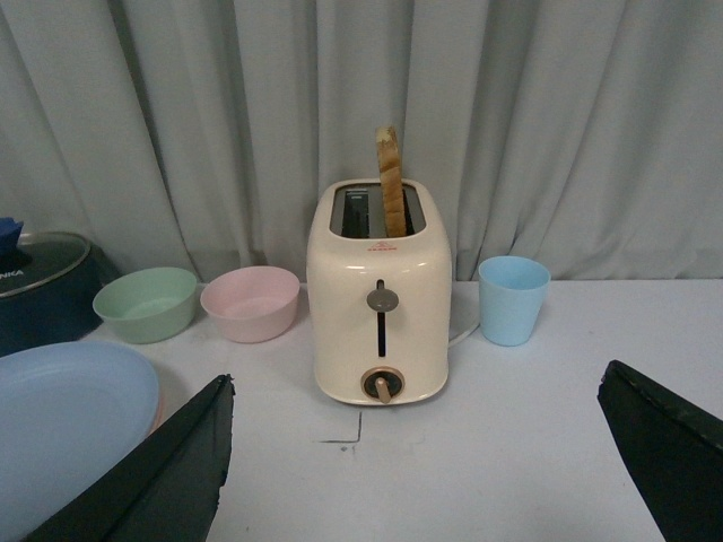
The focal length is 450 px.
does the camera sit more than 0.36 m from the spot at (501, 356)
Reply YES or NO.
YES
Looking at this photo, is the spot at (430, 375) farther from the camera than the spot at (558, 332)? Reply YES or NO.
NO
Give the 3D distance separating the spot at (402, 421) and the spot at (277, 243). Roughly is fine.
roughly 0.28 m
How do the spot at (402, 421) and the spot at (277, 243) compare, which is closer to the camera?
the spot at (402, 421)
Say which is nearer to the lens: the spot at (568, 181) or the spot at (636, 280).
the spot at (568, 181)
